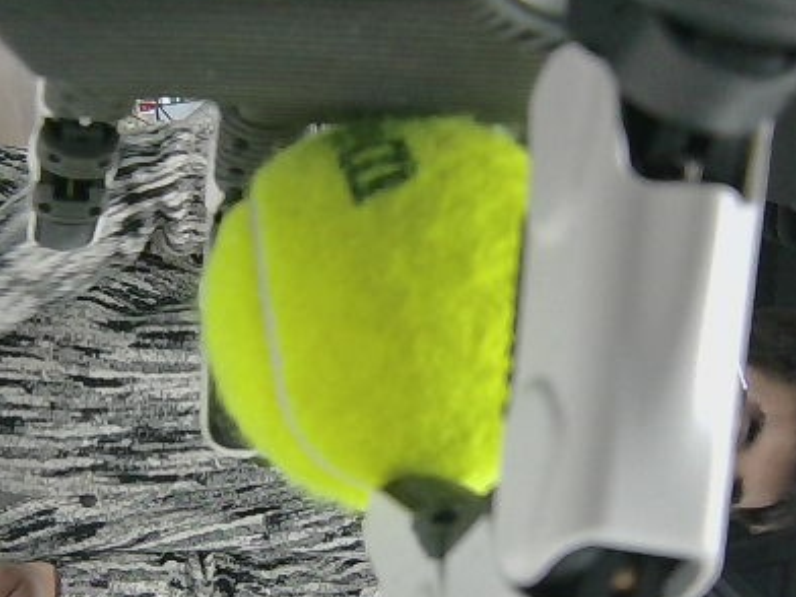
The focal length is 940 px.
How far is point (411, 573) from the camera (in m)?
0.096
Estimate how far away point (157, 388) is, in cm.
97.0
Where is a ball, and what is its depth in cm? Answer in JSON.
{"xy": [364, 260], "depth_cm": 10.5}
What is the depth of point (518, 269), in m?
0.099
